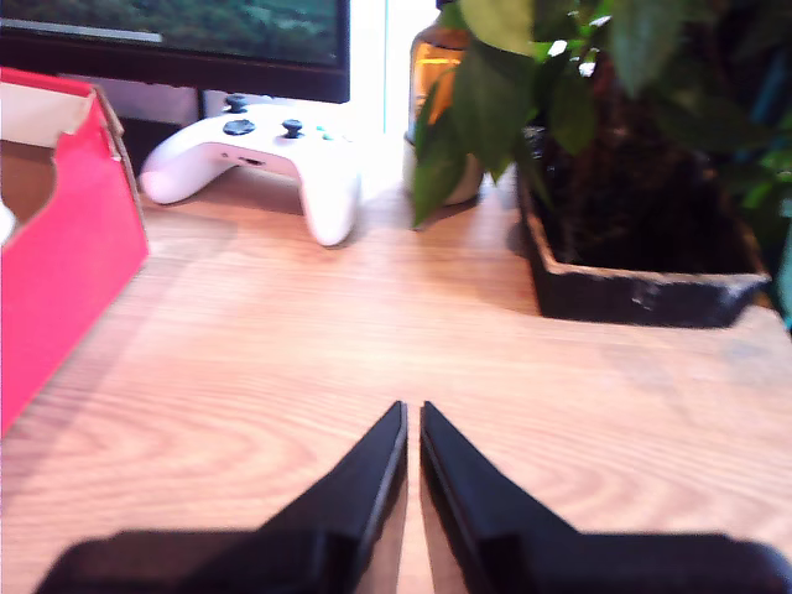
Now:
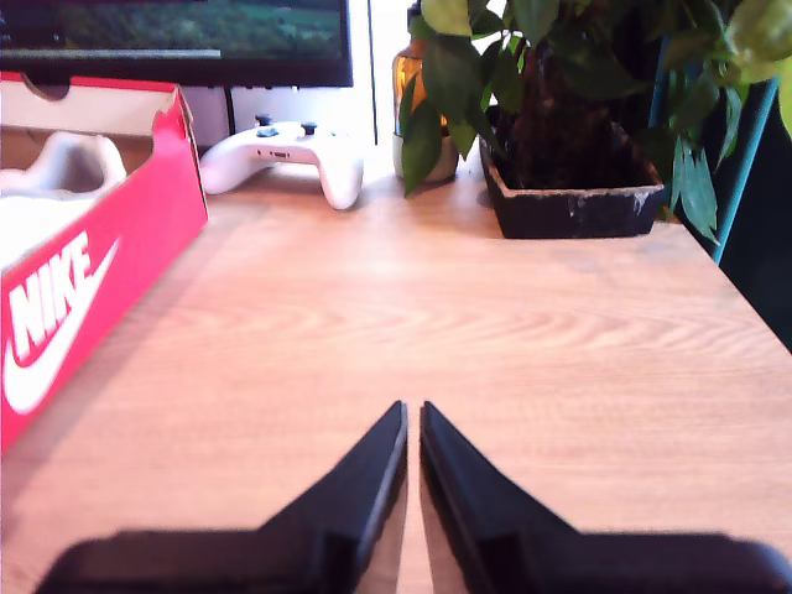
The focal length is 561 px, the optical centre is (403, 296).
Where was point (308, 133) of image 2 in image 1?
[291, 134]
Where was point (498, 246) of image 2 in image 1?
[531, 331]
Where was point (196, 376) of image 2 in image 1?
hidden
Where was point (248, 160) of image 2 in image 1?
[210, 162]
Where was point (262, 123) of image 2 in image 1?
[234, 108]
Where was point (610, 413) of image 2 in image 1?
out of view
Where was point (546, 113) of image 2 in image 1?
[614, 144]
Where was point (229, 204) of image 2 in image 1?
[183, 221]
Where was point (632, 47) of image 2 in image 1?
[736, 50]
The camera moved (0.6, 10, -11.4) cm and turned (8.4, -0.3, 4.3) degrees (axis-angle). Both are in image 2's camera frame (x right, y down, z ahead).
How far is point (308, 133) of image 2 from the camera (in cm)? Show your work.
Match in image 1: (291, 134)
Lens distortion: small
Without the rotation = (291, 134) rotated by (-8.4, 0.3, -4.3) degrees = (289, 228)
Disparity in y = 228 - 133 = 95 px
Pixels from centre = 228 - 296 = -68 px
Depth = (focal length × move down - pixels from centre × move ahead) / disparity = (561 × 10 - (-68) × (-11.4)) / 95 = (5610 - 775.2) / 95 = 4834.8 / 95 = 50.9 cm
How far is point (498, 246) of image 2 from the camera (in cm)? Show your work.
Match in image 1: (531, 331)
Lens distortion: small
Without the rotation = (531, 331) rotated by (-8.4, 0.3, -4.3) degrees = (542, 405)
Disparity in y = 405 - 246 = 159 px
Pixels from centre = 405 - 296 = 109 px
Depth = (focal length × move down - pixels from centre × move ahead) / disparity = (561 × 10 - 109 × (-11.4)) / 159 = (5610 - (-1242.6)) / 159 = 6852.6 / 159 = 43.1 cm
